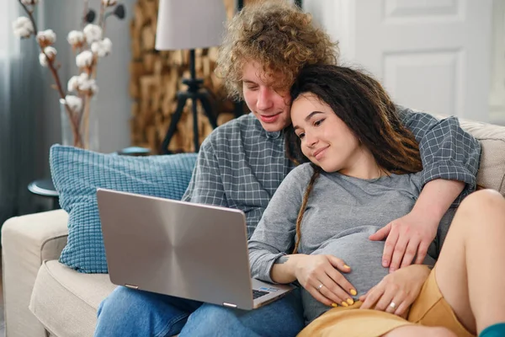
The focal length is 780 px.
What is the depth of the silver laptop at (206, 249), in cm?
142.7
